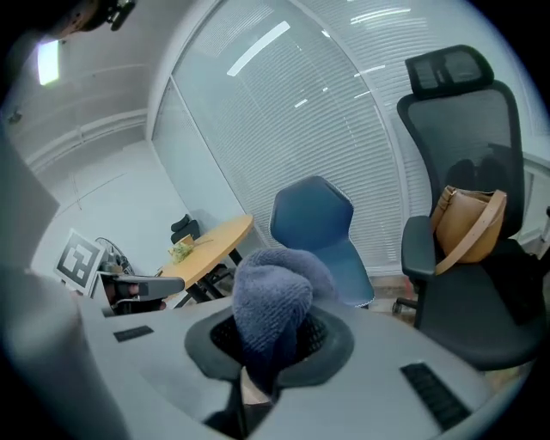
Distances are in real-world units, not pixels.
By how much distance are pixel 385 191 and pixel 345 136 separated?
322mm

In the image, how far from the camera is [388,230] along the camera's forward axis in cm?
59.2

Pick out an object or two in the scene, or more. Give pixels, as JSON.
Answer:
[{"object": "bunched blue-grey cloth", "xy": [272, 301]}, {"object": "tan bag", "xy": [468, 220]}]

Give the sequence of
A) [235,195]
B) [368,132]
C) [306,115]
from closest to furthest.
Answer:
1. [368,132]
2. [306,115]
3. [235,195]

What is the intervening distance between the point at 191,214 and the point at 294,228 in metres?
1.570

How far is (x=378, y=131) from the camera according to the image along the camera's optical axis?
397mm

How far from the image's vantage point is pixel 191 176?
117.1 centimetres

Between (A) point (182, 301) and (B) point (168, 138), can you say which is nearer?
(B) point (168, 138)

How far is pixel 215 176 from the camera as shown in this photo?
1009 mm

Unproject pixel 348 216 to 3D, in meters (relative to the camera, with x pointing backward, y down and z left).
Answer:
(-0.588, -0.040, -0.361)

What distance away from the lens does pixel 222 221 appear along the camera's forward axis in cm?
131.2

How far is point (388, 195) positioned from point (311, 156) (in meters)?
0.431

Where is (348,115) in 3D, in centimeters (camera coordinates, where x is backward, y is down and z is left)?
(-42.3, -47.5, -32.0)

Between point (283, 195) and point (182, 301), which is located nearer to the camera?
point (283, 195)

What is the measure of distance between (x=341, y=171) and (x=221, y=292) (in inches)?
68.44

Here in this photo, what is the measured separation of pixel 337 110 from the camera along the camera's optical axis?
43.2 cm

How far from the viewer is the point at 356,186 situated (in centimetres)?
57.7

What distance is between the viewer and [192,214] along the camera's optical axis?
1.584 meters
